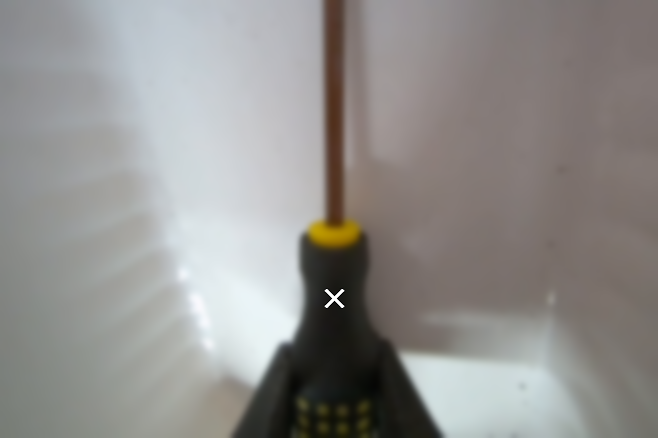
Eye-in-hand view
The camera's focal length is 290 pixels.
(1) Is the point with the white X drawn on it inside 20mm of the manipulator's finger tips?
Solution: no
